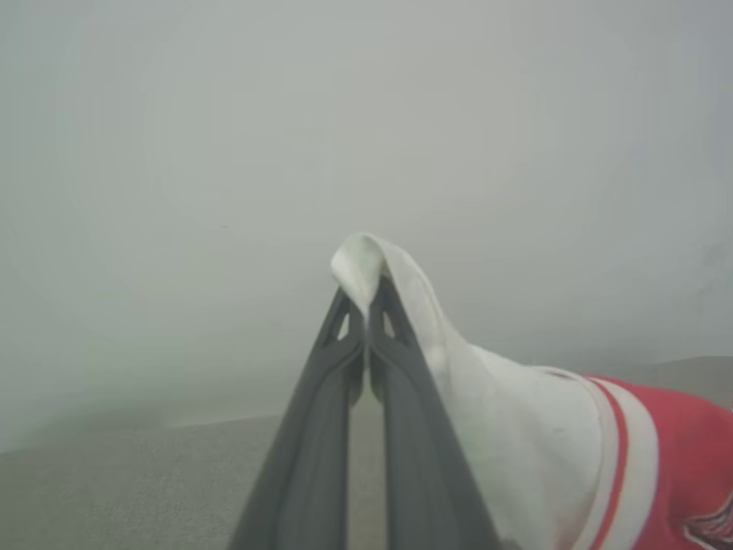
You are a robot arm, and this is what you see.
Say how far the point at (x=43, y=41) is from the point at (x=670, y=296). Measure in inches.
about 37.3 in
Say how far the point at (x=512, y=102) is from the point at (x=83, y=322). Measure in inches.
about 25.1 in
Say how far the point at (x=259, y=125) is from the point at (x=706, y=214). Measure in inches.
about 27.0 in
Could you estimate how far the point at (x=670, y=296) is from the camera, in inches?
about 25.1 in
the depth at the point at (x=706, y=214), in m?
about 0.571 m
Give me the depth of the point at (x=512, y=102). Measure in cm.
about 46.1 cm
